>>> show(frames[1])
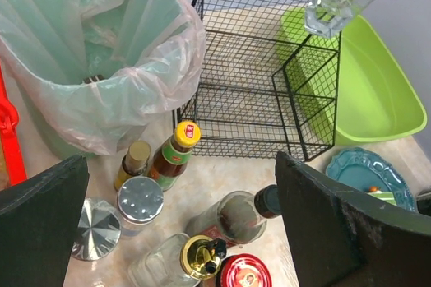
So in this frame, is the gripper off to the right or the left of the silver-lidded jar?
Right
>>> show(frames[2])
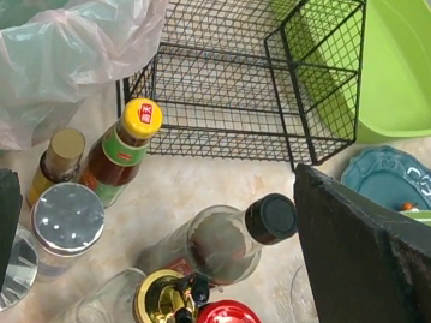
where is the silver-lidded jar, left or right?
Left
